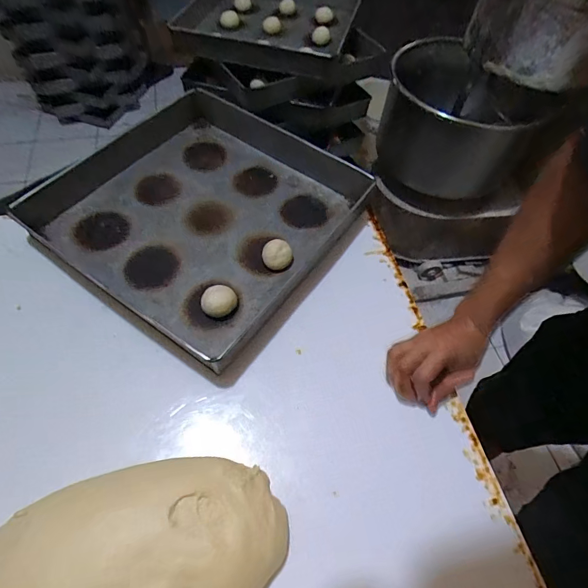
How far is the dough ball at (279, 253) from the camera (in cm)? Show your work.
Opposite edges: (276, 238), (276, 272)
Actual size ≈ 5.3 cm
Size in pixels = 272 - 238 = 34 px
Focal length ≈ 390 px
Distance = focal length · actual size / size in pixels = 390 · 5.3 / 34 = 60.8 cm
